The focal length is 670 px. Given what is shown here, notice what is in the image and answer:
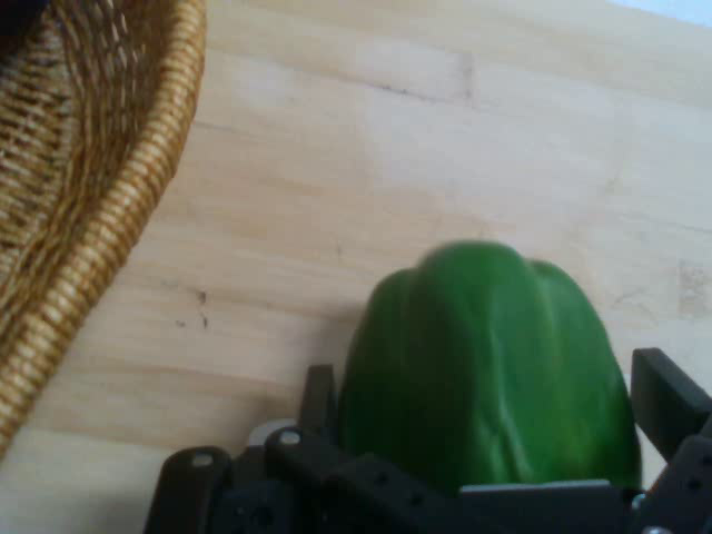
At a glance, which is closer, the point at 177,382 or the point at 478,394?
the point at 478,394

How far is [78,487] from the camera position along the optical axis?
0.643 feet

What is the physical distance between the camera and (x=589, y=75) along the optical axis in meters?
0.28

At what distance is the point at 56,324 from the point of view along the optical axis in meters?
0.14

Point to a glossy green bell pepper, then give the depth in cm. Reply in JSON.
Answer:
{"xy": [490, 366], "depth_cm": 14.2}

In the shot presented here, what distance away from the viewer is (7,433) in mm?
133

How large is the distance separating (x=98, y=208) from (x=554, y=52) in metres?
0.21

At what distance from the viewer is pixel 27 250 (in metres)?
0.21

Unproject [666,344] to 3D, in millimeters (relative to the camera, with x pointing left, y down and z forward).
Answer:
(-113, 29, 248)

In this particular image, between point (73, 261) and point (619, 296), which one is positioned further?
point (619, 296)

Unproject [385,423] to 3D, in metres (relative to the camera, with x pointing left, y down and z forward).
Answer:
(-0.007, 0.037, 0.158)

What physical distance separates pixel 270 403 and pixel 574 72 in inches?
7.22

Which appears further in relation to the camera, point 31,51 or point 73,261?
point 31,51

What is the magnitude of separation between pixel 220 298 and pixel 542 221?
12.3 centimetres

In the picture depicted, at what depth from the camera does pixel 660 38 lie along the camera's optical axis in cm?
29.7

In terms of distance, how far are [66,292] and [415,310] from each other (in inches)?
3.05

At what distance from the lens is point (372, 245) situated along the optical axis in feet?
0.78

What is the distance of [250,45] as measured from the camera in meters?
0.26
